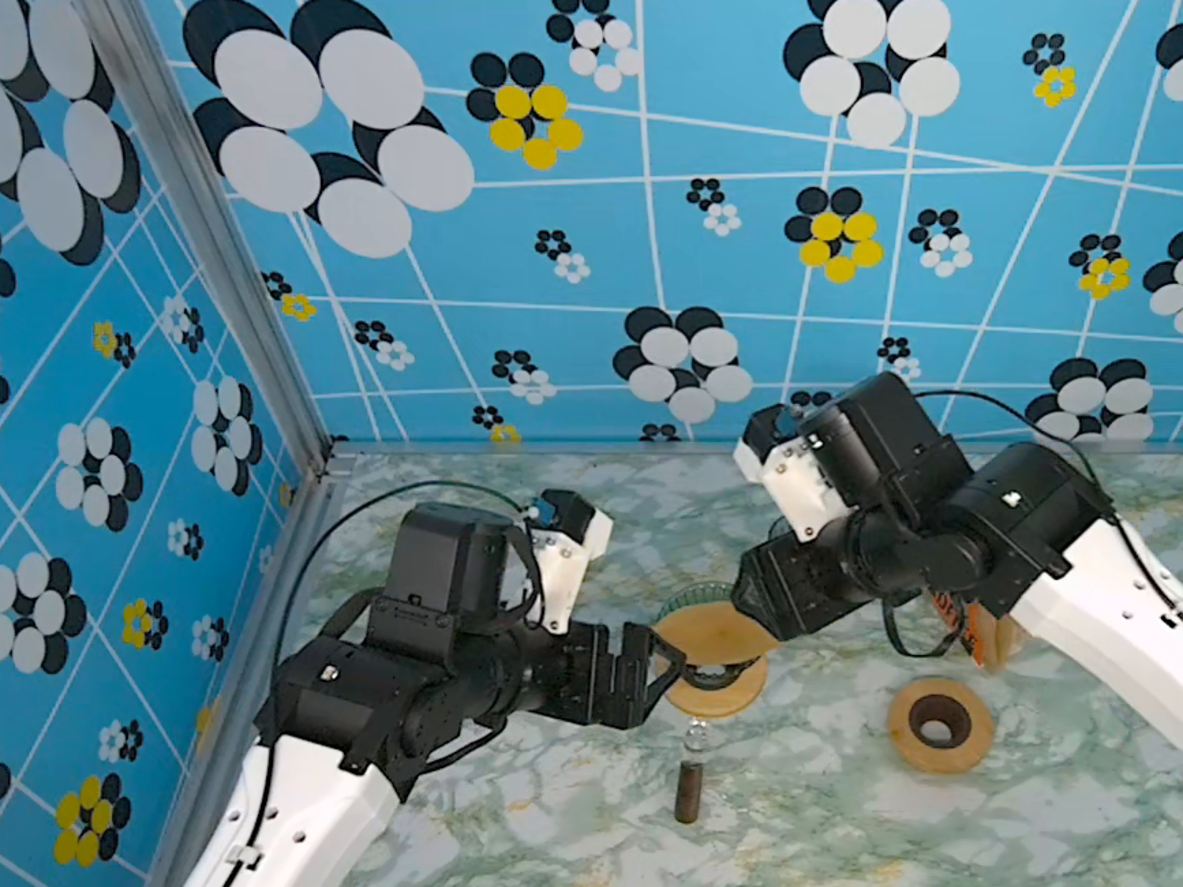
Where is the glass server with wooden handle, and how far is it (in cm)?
(689, 774), 87.6 cm
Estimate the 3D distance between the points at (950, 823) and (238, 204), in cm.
92.5
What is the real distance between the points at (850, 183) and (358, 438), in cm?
68.0
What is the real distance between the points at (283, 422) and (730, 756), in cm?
69.0
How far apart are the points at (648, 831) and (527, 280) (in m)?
0.594
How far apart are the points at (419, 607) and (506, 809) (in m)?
0.452
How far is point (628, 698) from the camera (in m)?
0.642
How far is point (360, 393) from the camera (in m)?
1.213
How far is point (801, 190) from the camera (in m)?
1.012
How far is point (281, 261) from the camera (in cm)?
106.3
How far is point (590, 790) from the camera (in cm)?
95.6
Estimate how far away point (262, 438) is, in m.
1.160
